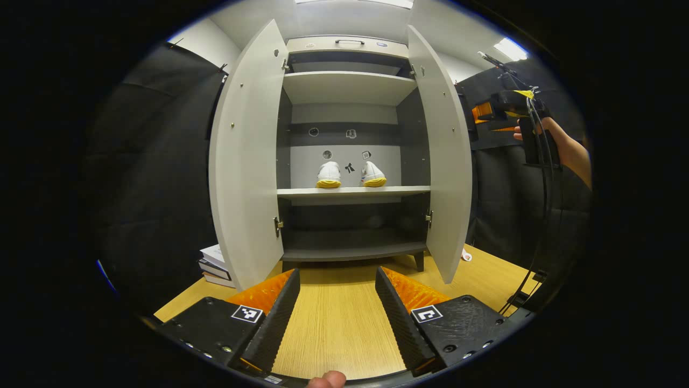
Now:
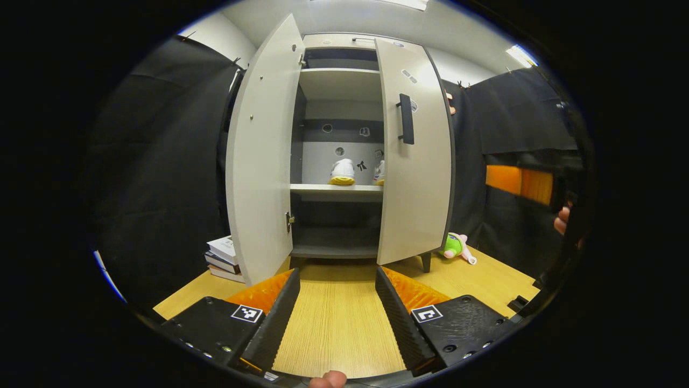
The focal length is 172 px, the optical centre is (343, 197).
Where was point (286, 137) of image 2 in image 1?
[271, 143]
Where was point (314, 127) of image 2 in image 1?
[300, 131]
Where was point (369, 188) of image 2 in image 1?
[356, 189]
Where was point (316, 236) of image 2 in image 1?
[308, 240]
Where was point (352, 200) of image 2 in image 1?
[342, 202]
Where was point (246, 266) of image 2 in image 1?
[235, 272]
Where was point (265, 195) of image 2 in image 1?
[251, 201]
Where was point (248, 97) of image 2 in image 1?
[229, 105]
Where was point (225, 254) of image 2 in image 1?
[218, 260]
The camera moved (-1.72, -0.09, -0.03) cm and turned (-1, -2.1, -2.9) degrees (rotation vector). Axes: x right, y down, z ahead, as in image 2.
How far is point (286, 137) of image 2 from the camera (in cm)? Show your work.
Same point in image 1: (271, 143)
Lens distortion: too large to triangulate
Estimated depth ~ 38.4 cm
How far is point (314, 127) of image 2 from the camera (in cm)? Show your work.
Same point in image 1: (300, 131)
Lens distortion: too large to triangulate
Estimated depth ~ 67.0 cm
